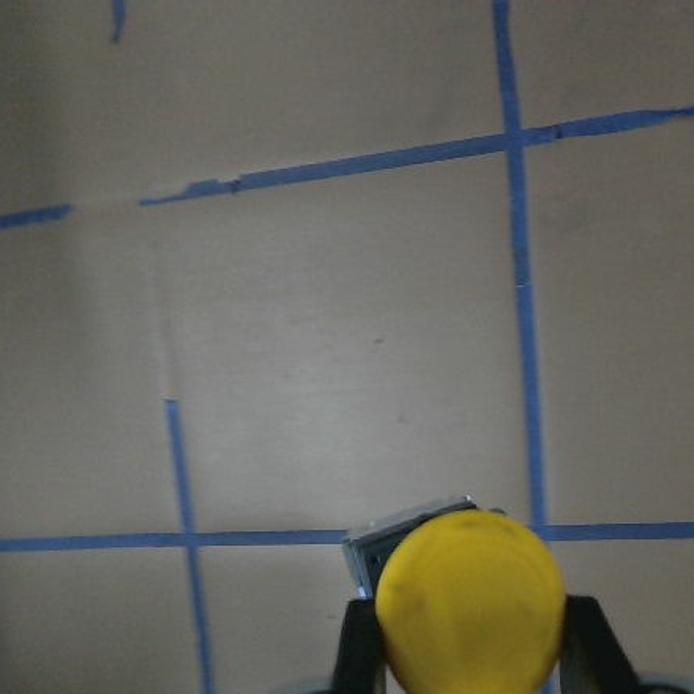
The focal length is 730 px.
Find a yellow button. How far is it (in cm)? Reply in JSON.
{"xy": [470, 587], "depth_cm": 14.6}
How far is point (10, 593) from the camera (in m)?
0.573
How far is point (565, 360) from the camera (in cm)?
44.2
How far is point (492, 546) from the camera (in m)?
0.149
